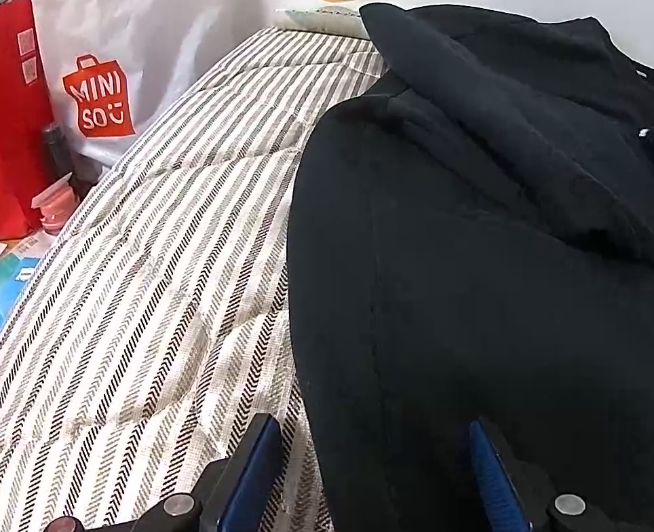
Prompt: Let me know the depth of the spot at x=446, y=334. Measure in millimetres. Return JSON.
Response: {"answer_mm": 130}

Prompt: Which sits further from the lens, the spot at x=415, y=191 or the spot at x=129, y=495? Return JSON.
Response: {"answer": "spot at x=415, y=191"}

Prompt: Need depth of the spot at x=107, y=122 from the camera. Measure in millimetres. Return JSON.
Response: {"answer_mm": 378}

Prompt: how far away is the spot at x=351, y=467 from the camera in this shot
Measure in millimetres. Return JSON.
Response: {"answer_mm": 102}

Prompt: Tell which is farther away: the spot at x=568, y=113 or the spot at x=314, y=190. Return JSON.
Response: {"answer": "spot at x=568, y=113"}

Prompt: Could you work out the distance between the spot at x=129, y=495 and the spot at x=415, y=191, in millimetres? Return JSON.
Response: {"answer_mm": 155}

